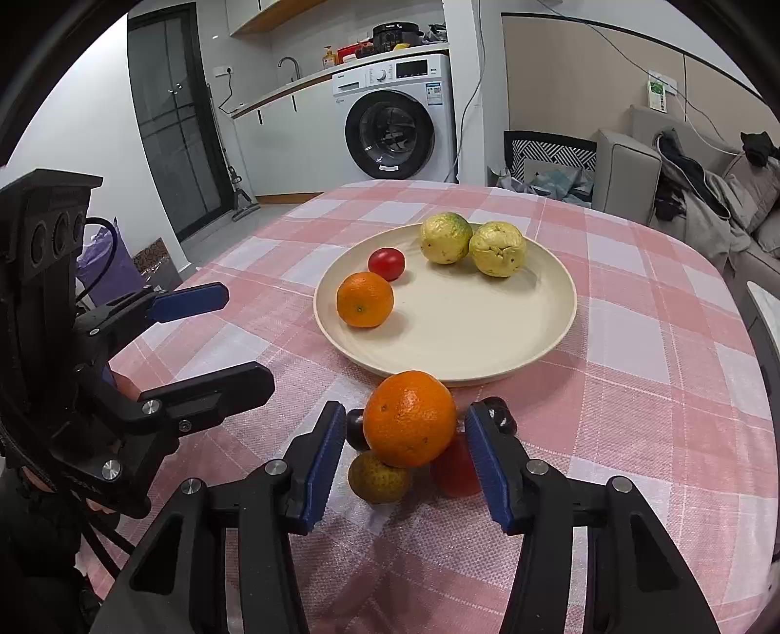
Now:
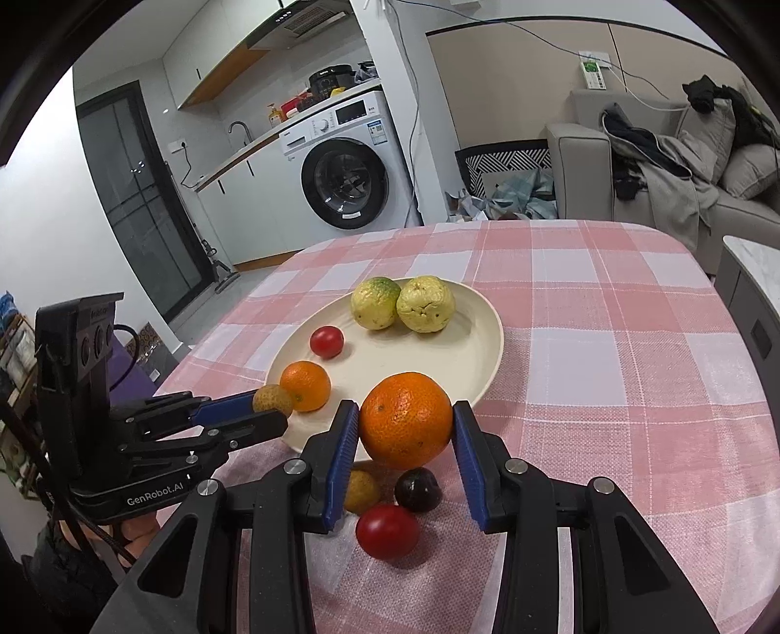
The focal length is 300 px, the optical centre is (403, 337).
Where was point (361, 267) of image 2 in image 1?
[415, 207]
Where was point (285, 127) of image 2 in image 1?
[340, 70]
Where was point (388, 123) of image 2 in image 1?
[447, 87]
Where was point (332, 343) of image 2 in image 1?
[393, 265]
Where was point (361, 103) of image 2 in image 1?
[424, 62]
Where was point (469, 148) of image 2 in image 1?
[518, 132]
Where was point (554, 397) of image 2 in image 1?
[611, 361]
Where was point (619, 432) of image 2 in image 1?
[663, 405]
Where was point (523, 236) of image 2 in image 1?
[578, 219]
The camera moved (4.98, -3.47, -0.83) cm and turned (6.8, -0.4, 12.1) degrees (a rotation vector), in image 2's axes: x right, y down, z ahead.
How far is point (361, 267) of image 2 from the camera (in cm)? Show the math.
In image 1: (415, 207)
Lens distortion: too large to triangulate
Estimated depth ≈ 44.5 cm
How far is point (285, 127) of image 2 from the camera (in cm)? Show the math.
In image 1: (340, 70)
Lens distortion: too large to triangulate
Estimated depth ≈ 137.4 cm
